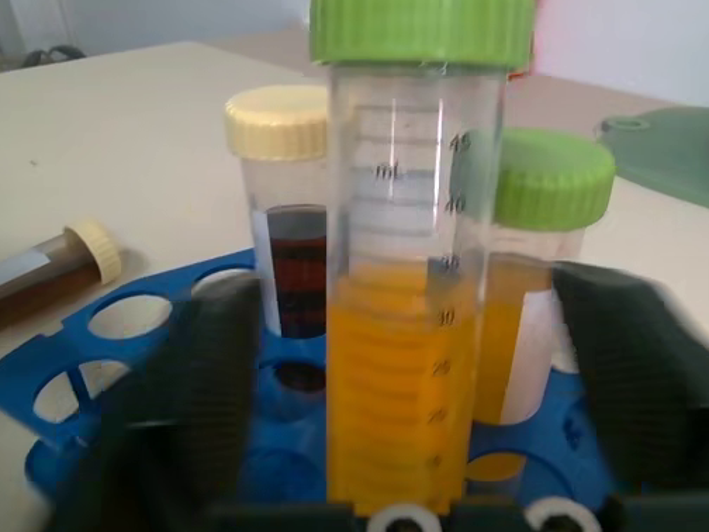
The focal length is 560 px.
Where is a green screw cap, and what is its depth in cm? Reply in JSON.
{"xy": [394, 11], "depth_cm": 7.1}
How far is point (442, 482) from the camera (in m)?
0.107
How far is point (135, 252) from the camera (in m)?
0.306
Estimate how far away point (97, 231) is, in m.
0.262
